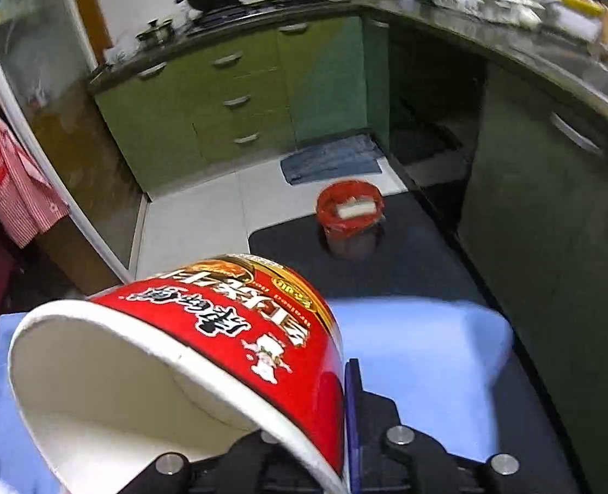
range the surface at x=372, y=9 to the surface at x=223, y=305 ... 153 cm
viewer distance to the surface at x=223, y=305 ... 9 cm
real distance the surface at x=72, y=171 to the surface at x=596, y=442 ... 193 cm
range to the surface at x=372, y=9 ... 116 cm
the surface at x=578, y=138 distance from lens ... 46 cm
